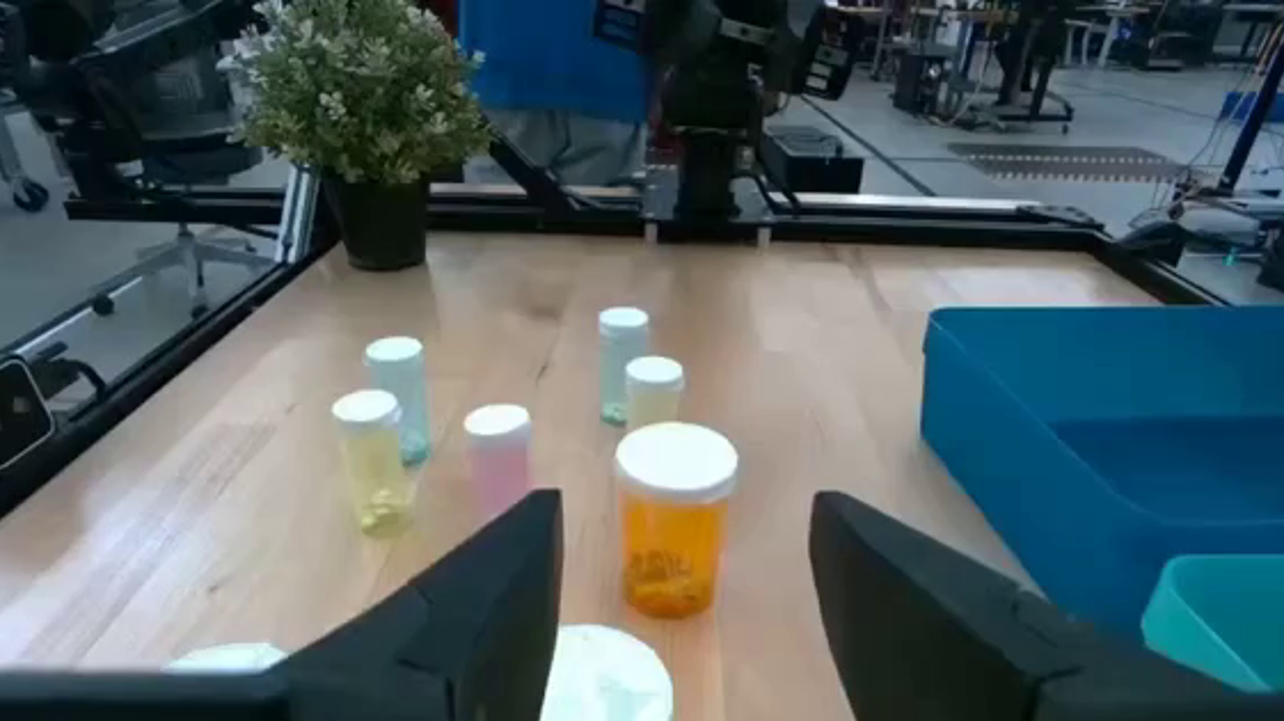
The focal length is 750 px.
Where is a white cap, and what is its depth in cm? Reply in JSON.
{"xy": [676, 458], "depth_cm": 27.7}
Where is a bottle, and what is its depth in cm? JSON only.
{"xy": [397, 353], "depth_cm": 35.6}
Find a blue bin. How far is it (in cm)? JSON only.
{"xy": [1138, 426], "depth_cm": 42.7}
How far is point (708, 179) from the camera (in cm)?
68.6
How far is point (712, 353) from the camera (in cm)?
50.8
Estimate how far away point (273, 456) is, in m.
0.389
